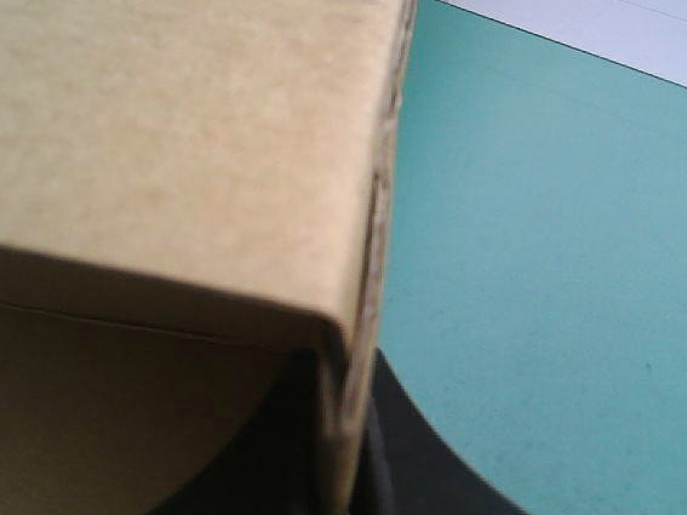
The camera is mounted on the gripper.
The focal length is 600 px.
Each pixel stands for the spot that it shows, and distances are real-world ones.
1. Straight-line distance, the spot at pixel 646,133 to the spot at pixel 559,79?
6.2 centimetres
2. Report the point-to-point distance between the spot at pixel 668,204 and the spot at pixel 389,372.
28.5 centimetres
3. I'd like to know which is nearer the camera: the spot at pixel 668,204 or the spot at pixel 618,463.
the spot at pixel 618,463
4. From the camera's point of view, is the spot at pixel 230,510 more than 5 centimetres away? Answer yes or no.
yes
